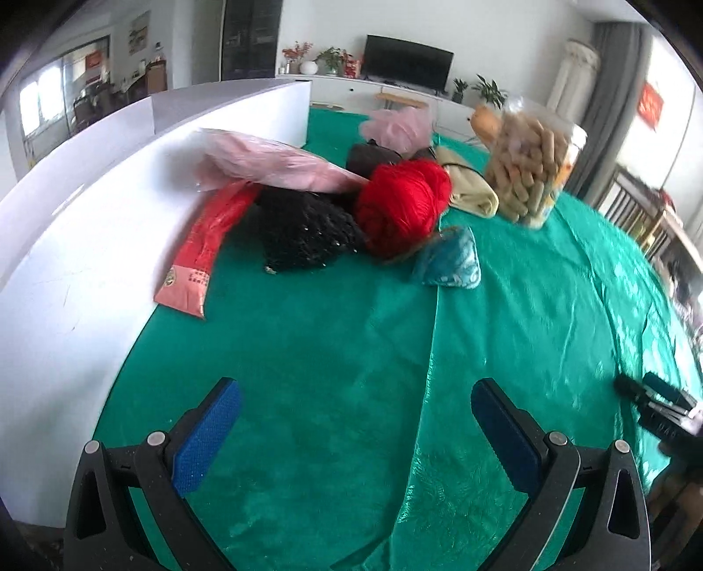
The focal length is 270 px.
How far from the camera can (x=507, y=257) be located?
229 millimetres

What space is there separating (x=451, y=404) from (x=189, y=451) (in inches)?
5.04

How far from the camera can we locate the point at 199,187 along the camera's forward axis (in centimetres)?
12.4

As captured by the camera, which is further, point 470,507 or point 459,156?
point 459,156

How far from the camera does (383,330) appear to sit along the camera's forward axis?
0.160m

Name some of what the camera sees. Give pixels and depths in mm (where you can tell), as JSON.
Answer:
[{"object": "pink mesh puff", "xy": [398, 128]}, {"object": "pink bagged cloth", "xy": [273, 165], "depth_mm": 103}, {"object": "green tablecloth", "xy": [330, 352], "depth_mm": 147}, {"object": "red packet", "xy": [207, 246], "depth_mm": 147}, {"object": "teal pouch", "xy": [451, 262], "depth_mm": 169}, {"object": "cream cloth roll", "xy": [468, 185], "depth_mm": 244}]

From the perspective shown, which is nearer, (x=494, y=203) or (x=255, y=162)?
(x=255, y=162)

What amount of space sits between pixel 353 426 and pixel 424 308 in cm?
9.0

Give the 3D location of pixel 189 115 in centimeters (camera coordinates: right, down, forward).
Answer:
(-25.6, -28.6, 28.3)

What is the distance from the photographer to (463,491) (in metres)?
0.104

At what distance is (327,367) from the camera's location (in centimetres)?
14.1

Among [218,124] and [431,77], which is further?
[431,77]

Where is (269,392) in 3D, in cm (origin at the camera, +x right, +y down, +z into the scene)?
(-4.4, 4.6, 12.7)

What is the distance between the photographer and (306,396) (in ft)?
0.424

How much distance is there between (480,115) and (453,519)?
2.089 meters

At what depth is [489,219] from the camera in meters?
0.266

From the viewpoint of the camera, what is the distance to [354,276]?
184 millimetres

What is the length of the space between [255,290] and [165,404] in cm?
9.0
